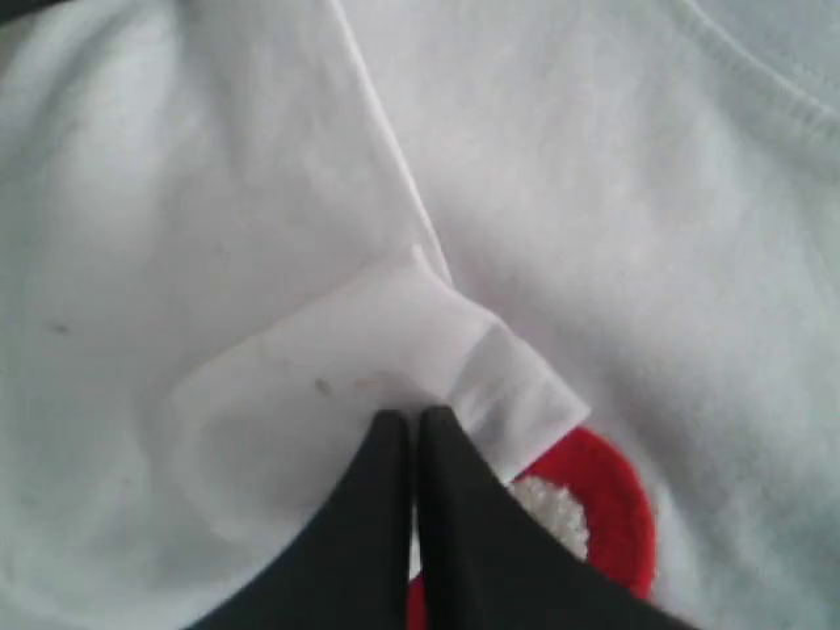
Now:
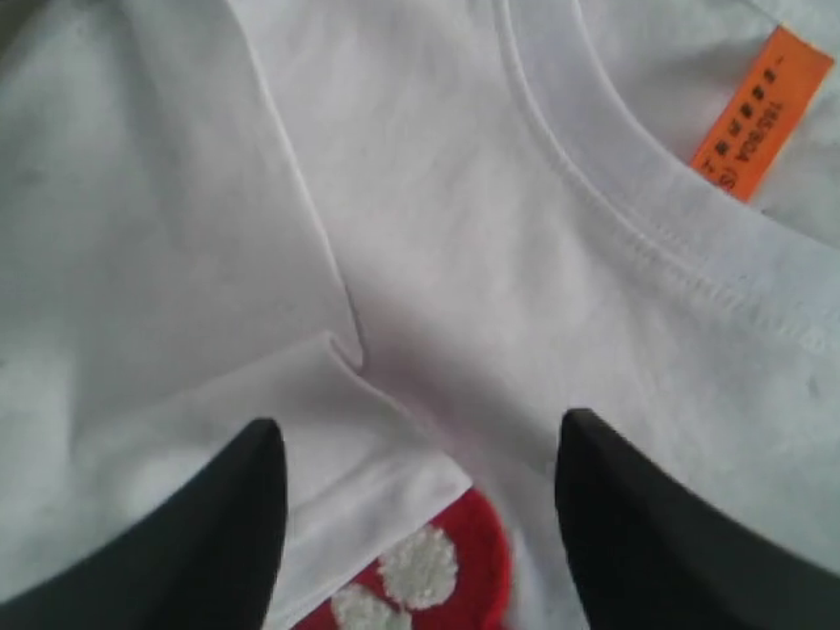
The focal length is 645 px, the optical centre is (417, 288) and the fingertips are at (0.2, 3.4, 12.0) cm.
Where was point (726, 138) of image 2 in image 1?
out of view
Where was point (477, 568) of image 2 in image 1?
[612, 534]
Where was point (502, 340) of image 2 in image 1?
[625, 259]
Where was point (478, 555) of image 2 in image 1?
[613, 517]
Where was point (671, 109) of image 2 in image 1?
out of view
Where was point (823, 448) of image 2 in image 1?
out of view
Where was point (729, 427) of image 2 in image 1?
out of view
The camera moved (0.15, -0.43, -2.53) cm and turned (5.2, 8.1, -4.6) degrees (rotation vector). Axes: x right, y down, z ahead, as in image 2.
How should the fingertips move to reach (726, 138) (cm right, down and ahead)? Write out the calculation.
Match in image 1: out of view, so can't triangulate
Depth ≈ 14.0 cm
Right of the camera = (x - centre x) × depth / focal length = (726 - 417) × 14.0 / 645 = 6.7 cm
Down from the camera = (y - centre y) × depth / focal length = (138 - 288) × 14.0 / 645 = -3.3 cm
From the fingertips = (right, down, depth) - fingertips = (6.7, -3.3, 14.0) - (0.2, 3.4, 12.0) = (6.5, -6.7, 2.0) cm
Would the fingertips close on that exact spot? no
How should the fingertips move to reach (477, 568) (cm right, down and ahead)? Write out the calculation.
Match in image 1: (612, 534)
Lens distortion: small
Corrected for the turn = (612, 534) rotated by (-5.2, -8.1, 4.6) degrees = (499, 607)
Parallax in y = 607 - 568 = 39 px
Pixels from centre = 607 - 288 = 319 px
Depth = (focal length × move down - pixels from centre × move ahead) / parallax = (645 × (-0.43) - 319 × (-2.53)) / 39 = (-277.35 - (-807.07)) / 39 = 529.72 / 39 = 13.6 cm
Right of the camera = (x - centre x) × depth / focal length = (477 - 417) × 13.6 / 645 = 1.3 cm
Down from the camera = (y - centre y) × depth / focal length = (568 - 288) × 13.6 / 645 = 5.9 cm
From the fingertips = (right, down, depth) - fingertips = (1.3, 5.9, 13.6) - (0.2, 3.4, 12.0) = (1.1, 2.5, 1.6) cm
Would the fingertips close on that exact spot? no
